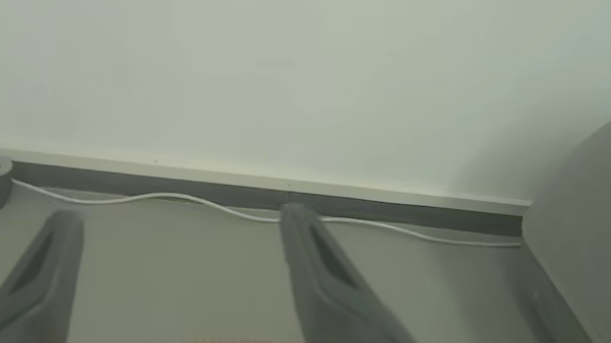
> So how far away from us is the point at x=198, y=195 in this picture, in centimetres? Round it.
81 centimetres
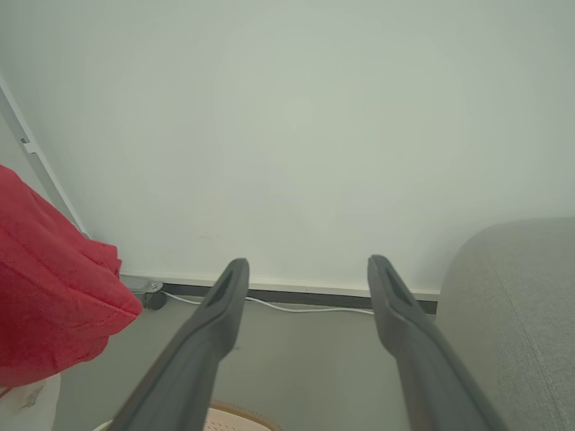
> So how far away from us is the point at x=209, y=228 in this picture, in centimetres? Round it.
78 centimetres
